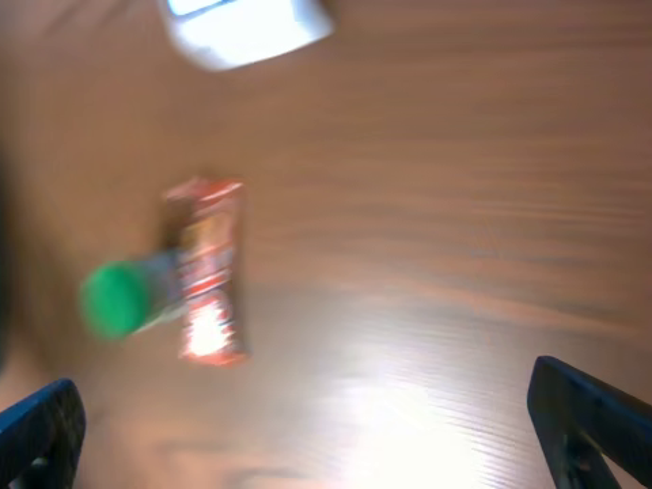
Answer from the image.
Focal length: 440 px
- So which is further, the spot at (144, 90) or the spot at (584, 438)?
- The spot at (144, 90).
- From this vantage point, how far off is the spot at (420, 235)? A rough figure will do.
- 350 mm.
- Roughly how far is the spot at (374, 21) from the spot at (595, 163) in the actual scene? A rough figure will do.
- 191 mm.
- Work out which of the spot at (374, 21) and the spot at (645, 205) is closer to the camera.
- The spot at (645, 205).
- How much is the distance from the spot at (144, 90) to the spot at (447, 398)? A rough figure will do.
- 410 mm.
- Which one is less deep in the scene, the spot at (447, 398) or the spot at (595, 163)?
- The spot at (595, 163).
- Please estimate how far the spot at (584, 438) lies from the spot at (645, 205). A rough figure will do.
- 282 mm.
